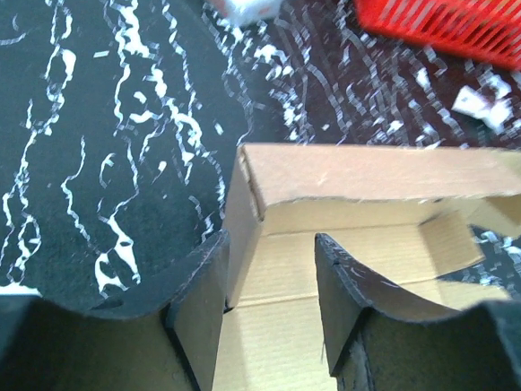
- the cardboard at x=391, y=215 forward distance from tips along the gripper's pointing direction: 0.090 m
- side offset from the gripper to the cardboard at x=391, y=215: 0.095 m right
